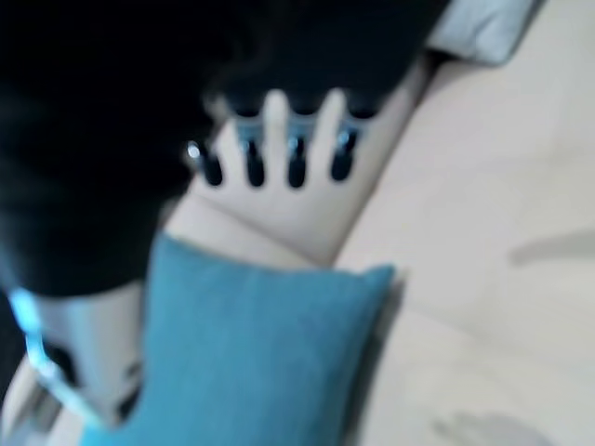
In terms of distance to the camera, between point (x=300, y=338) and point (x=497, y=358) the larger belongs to point (x=300, y=338).
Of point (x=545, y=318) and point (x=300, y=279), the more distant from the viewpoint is point (x=300, y=279).
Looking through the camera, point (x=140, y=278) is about 68 millimeters away.
